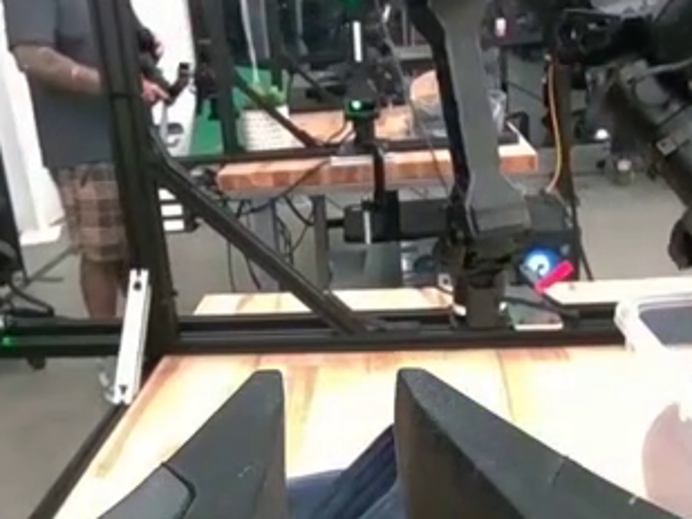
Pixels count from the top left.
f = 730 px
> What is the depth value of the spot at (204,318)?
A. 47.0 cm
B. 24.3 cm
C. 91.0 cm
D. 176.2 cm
C
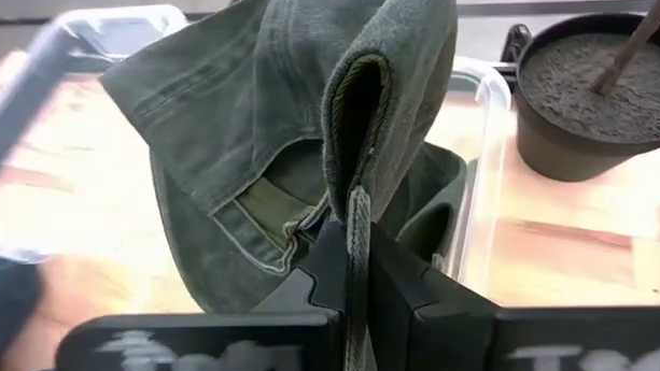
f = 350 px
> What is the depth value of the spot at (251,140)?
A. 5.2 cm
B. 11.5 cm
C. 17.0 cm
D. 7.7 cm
C
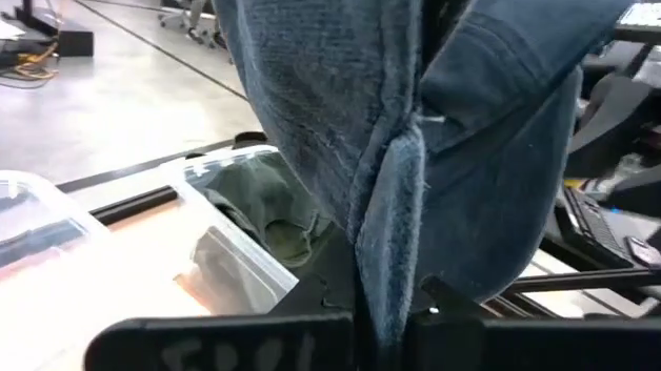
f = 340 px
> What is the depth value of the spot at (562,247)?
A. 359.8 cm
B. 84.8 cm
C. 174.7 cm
B
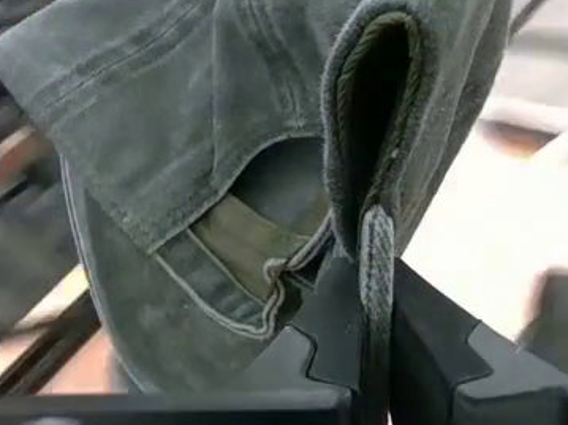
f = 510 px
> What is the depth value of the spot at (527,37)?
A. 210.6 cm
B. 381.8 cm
A
